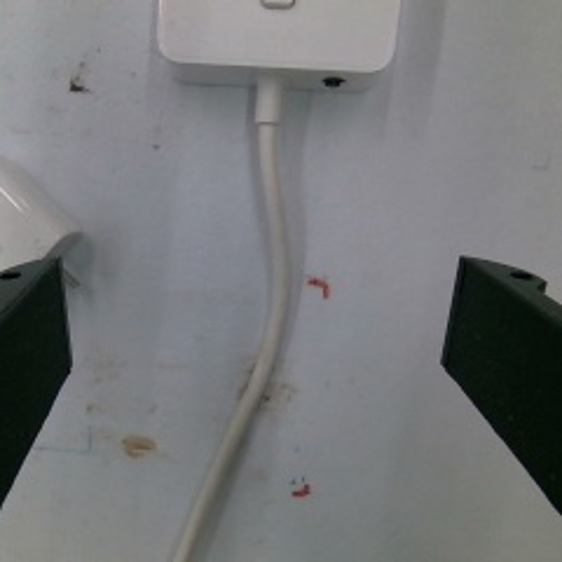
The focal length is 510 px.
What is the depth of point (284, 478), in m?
0.237
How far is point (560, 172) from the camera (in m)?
0.207
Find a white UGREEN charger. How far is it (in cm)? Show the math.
Location: (321, 40)
Edge pixels: (160, 45), (394, 45)
Apparent span = 394 - 160 = 234 px
Actual span: about 8.4 cm
Distance = focal length * actual span / apparent span = 510 * 8.4 / 234 = 18.3 cm
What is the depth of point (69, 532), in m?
0.252
